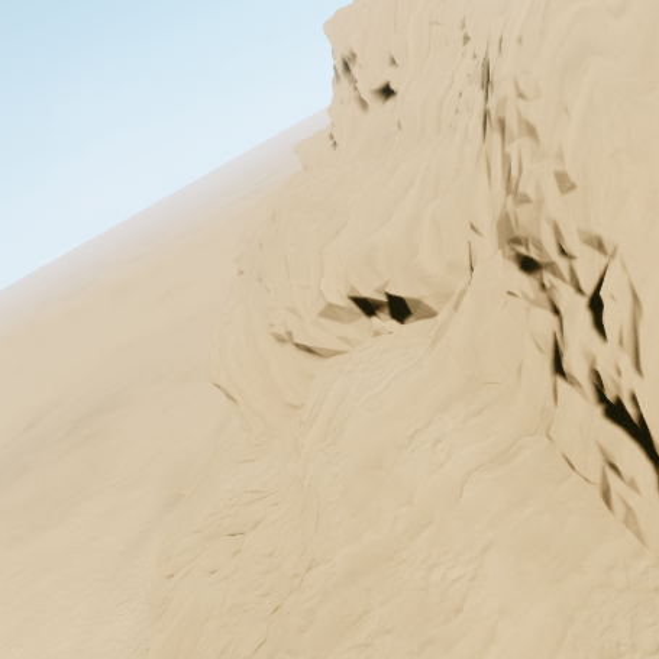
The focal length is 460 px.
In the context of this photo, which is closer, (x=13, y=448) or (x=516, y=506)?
(x=516, y=506)

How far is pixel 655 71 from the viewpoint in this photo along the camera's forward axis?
12.4 meters

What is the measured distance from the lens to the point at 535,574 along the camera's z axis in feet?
36.8

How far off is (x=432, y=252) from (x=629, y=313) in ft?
22.8

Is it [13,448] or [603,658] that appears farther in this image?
[13,448]

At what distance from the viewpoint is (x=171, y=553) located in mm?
20215

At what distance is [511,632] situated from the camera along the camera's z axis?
1046 cm

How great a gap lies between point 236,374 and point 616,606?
17.9m

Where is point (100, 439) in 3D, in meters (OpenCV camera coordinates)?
(-24.42, 11.88, 53.76)

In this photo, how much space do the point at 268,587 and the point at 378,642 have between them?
446 centimetres

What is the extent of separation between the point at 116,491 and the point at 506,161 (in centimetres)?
4319

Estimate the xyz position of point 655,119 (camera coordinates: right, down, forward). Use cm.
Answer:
(893, -577, 1166)

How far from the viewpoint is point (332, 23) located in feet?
88.7

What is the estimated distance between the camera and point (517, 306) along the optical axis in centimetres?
1512

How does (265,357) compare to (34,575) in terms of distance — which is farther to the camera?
(34,575)

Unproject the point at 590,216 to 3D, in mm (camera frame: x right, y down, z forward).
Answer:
(6893, -2992, 11464)

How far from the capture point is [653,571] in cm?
1055

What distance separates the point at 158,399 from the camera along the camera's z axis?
5881 centimetres

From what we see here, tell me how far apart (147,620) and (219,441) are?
12111 millimetres

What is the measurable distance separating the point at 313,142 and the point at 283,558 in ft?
89.3

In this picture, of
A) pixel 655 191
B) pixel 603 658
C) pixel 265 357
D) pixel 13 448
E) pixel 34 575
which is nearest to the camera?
pixel 603 658

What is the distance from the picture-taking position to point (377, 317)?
19399 millimetres

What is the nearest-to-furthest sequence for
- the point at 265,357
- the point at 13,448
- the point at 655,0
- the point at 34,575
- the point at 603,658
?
the point at 603,658 < the point at 655,0 < the point at 265,357 < the point at 34,575 < the point at 13,448
